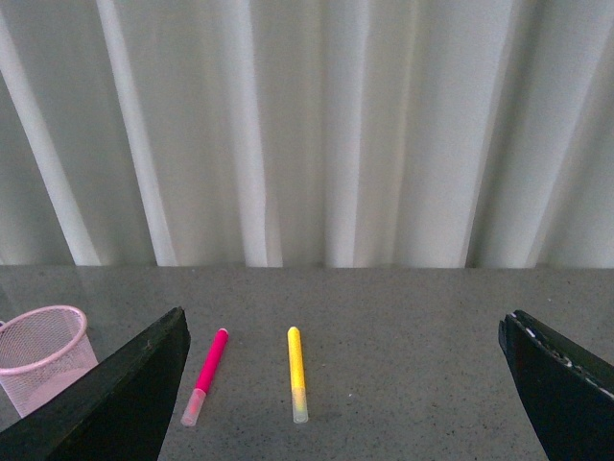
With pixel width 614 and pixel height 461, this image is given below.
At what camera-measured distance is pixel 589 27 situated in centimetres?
45.4

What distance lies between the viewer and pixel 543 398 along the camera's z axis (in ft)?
0.272

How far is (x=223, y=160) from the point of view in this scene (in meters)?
0.594

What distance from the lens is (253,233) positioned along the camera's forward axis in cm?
62.3

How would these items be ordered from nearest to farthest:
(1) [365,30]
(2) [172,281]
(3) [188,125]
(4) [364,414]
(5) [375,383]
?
(4) [364,414] < (5) [375,383] < (1) [365,30] < (3) [188,125] < (2) [172,281]

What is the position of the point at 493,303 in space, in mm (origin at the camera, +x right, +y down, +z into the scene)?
(273, 101, 557)

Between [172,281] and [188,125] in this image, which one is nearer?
[188,125]

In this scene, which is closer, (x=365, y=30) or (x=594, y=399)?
(x=594, y=399)

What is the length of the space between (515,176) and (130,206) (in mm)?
627

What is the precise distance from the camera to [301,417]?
39.1 cm

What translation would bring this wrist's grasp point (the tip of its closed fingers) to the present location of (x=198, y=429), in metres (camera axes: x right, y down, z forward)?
(-0.117, 0.173, 0.280)

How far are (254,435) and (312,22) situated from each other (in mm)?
493

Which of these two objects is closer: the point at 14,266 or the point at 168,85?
the point at 168,85

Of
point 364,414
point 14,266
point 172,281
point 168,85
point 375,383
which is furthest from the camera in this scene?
point 14,266

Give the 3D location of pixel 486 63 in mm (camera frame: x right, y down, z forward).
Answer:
(227, -217, 480)

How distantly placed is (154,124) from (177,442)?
1.307ft

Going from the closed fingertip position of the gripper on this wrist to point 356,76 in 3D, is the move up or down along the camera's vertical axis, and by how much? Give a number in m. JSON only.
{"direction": "up", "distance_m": 0.230}

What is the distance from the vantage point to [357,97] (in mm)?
508

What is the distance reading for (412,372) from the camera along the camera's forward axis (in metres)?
0.444

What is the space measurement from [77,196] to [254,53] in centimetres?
35.5

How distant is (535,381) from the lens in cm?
8.5

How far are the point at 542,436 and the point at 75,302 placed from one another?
635 millimetres

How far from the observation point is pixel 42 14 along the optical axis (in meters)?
0.476

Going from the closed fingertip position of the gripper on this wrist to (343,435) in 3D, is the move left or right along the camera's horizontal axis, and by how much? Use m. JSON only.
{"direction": "right", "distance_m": 0.028}

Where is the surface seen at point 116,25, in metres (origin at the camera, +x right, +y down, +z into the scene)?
(-0.228, -0.251, 0.452)

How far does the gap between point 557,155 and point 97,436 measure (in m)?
0.622

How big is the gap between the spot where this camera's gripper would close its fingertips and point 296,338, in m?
0.392
